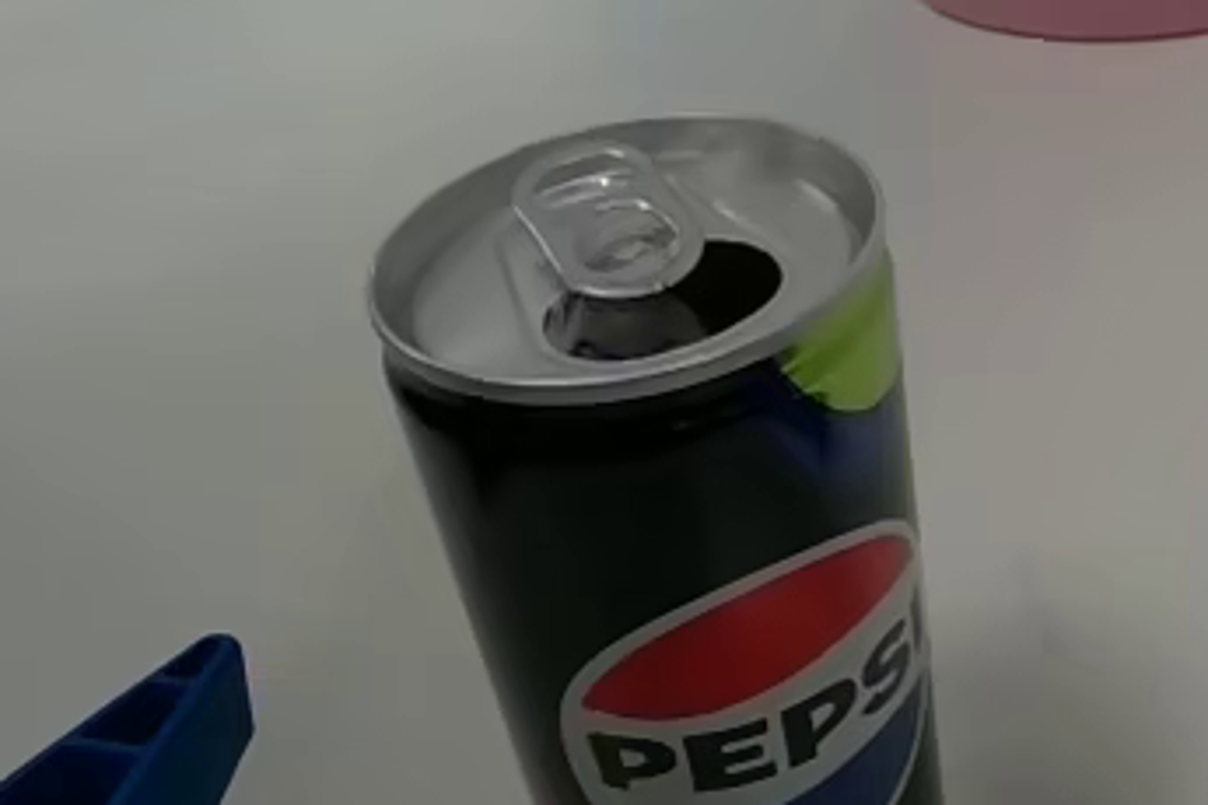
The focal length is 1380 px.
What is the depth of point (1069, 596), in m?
0.23
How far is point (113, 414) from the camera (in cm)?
31.2
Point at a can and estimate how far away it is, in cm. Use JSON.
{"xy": [660, 446], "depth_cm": 12.1}
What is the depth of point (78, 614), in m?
0.26
